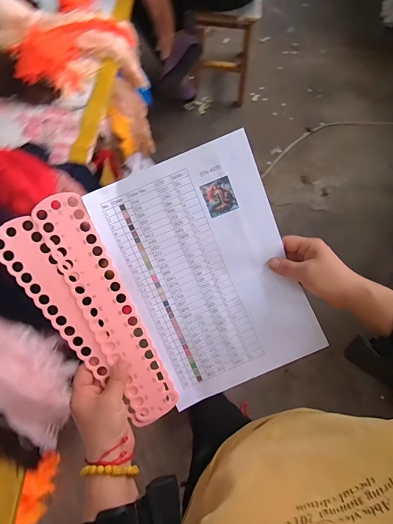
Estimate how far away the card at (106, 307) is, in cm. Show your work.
Opposite edges: (38, 204), (149, 425)
Physical size ≈ 29.7 cm
Size in the image = √((149 − 38)² + (425 − 204)²) = 247 px
Focal length ≈ 340 px
Depth = focal length × physical size / size in the image = 340 × 29.7 / 247 = 40.9 cm
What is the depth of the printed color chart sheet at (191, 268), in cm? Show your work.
Opposite edges: (161, 161), (255, 377)
Physical size ≈ 29.8 cm
Size in the image = √((255 − 161)² + (377 − 161)²) = 236 px
Depth = focal length × physical size / size in the image = 340 × 29.8 / 236 = 42.9 cm
